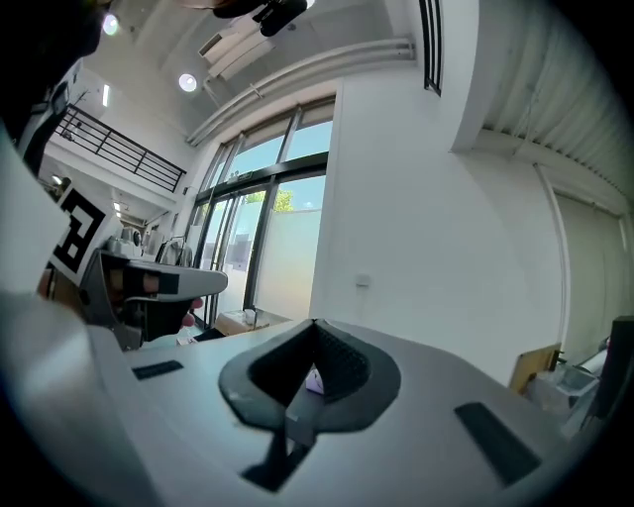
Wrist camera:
Query: What's the depth to the surface at (267, 130), in metres?
Result: approximately 2.56m
Query: Estimate the distance between the camera and the surface at (218, 211). Report lengths in metres.
Result: approximately 2.48m
Query: How far apart, point to point, are the surface at (268, 129) and the surface at (303, 276), in metres?
Result: approximately 3.11m
Query: What's the distance between the surface at (267, 130) and the surface at (317, 289), in metres?
Result: approximately 3.31m
Query: What's the camera depth reading for the surface at (312, 138), in metres?
Result: approximately 1.96m
Query: i need the depth for the surface at (317, 289)
Report lengths in metres.
Result: approximately 1.09m
Query: camera distance: the surface at (303, 276) less than the surface at (268, 129)? (Y/N)
Result: Y
